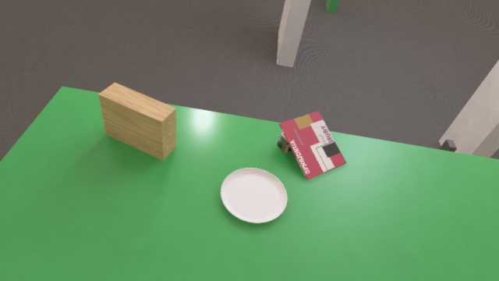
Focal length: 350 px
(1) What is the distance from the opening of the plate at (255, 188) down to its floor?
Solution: about 0.7 cm
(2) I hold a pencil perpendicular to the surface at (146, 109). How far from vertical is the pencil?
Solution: about 1 deg
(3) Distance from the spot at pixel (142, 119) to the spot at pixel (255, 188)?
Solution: about 27.4 cm
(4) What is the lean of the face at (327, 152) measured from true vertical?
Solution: about 67 deg
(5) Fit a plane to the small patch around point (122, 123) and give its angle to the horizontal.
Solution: about 90 deg
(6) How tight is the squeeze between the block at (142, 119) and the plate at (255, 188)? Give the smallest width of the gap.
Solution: about 14.3 cm
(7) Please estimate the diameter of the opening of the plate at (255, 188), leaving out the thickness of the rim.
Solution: about 13.7 cm
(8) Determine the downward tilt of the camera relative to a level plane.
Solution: about 44 deg
